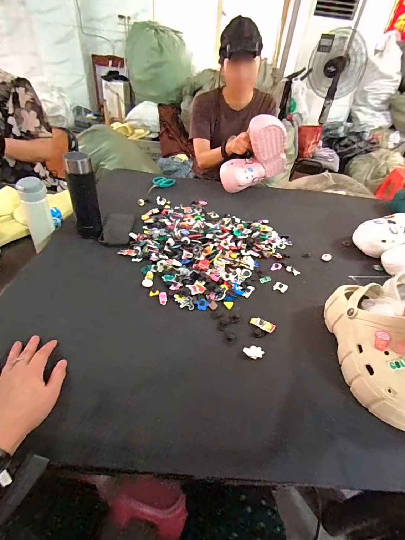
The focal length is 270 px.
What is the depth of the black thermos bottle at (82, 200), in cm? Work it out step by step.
Edges: (76, 151), (90, 239)
Real size: about 22.5 cm
Size in the image = sqrt((90 - 76)^2 + (239 - 151)^2) = 89 px
Depth = focal length * real size / size in the image = 270 * 22.5 / 89 = 68.3 cm
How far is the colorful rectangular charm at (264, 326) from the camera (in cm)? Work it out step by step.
Edges: (250, 318), (274, 330)
Real size: about 5.4 cm
Size in the image = sqrt((274 - 250)^2 + (330 - 318)^2) = 27 px
Depth = focal length * real size / size in the image = 270 * 5.4 / 27 = 54.0 cm
